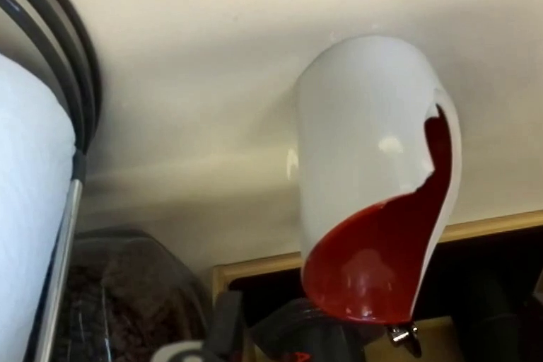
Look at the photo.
Prompt: Scanning sideways across the image, starting from which edge, right or left, would the broken mug turn up sooner?
Response: right

Prompt: Which side should I shove the broken mug from, left or right, so it slides out of the frame across the more distant side edge?
Response: right

